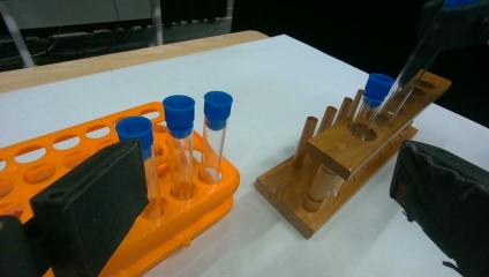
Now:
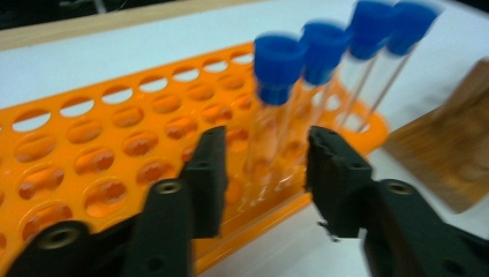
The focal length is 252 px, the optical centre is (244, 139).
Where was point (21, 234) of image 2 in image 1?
out of view
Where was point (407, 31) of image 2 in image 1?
[216, 113]
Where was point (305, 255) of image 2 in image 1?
out of view
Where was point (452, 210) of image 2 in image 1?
[303, 236]
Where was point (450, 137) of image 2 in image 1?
[305, 176]
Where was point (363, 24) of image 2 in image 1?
[172, 113]
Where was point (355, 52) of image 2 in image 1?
[176, 130]
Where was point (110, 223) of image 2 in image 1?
out of view
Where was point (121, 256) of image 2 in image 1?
on the gripper
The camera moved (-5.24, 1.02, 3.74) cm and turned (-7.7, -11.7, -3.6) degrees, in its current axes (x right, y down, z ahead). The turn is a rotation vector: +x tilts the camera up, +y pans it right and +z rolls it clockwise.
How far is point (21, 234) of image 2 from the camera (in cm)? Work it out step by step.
In image 1: out of view, so can't triangulate
Depth ~ 9.9 cm
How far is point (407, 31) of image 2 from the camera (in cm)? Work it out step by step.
In image 1: (216, 113)
Lens distortion: small
Without the rotation = (216, 113) rotated by (7.7, 11.7, 3.6) degrees = (270, 78)
Parallax in x = 270 - 407 = -137 px
Pixels from centre = 270 - 244 = 26 px
Depth = (focal length * move right - pixels from centre * move ahead) / parallax = (252 * (-5.24) - 26 * 3.74) / (-137) = (-1320.48 - 97.24) / (-137) = -1417.72 / (-137) = 10.3 cm
